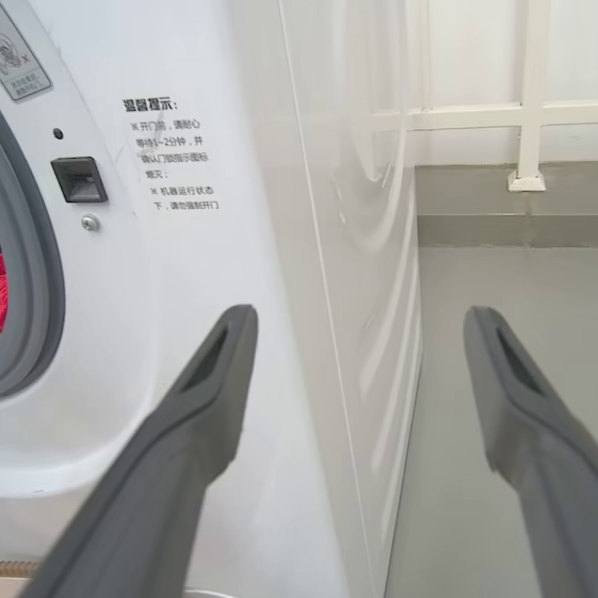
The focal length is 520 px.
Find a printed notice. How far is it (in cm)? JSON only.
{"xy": [175, 152], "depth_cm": 20.4}
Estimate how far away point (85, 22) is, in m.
0.184
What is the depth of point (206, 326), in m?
0.251
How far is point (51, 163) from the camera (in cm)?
23.9
